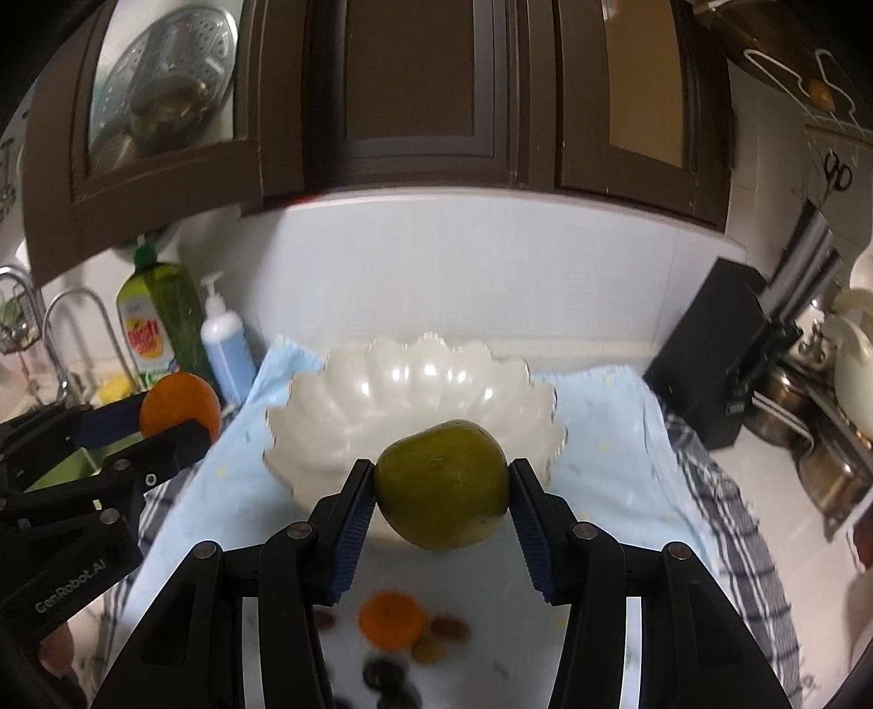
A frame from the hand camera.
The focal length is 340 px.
* **the dull yellow-green fruit seen at [441, 481] width:** 4 centimeters.
* **nearer item, the dull yellow-green fruit seen at [441, 481] vs the white scalloped bowl seen at [374, 395]:** The dull yellow-green fruit.
* **lens-to-knife block seen at [723, 338] distance:** 28 centimeters.
